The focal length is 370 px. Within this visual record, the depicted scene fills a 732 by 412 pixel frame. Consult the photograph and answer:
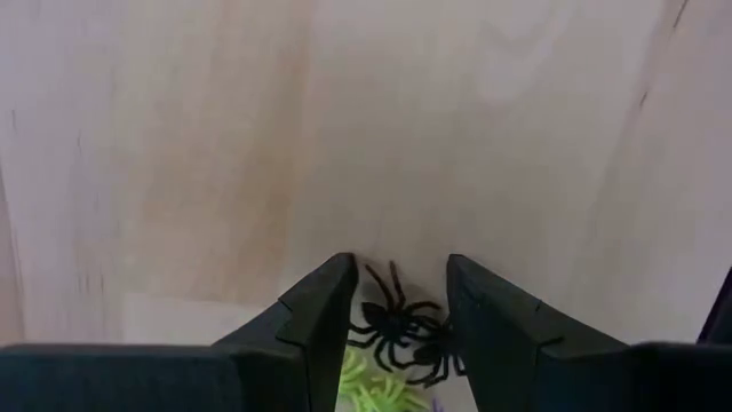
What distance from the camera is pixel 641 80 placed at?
0.316ft

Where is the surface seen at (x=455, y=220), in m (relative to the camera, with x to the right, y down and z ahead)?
(0.024, 0.003, 0.104)

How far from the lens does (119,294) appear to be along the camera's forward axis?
102mm

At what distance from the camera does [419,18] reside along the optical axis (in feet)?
0.29

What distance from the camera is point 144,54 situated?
86 mm

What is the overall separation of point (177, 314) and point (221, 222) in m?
0.03

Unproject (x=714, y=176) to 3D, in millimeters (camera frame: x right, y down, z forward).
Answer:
(100, -9, 106)

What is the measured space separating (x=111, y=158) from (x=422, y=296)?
0.09 m

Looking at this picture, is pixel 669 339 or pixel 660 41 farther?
pixel 669 339

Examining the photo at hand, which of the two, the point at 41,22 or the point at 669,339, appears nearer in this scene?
the point at 41,22

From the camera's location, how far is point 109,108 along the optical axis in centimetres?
8.9

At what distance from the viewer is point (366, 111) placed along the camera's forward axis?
0.09 m

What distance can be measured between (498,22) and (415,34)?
0.02m

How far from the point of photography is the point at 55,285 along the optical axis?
0.10 meters

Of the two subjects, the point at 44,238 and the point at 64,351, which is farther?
the point at 44,238

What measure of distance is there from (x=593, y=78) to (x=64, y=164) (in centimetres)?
13.6

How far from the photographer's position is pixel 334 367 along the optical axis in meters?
0.08

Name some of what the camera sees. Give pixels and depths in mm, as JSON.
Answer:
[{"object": "black spider trinket", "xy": [399, 326], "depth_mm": 112}]
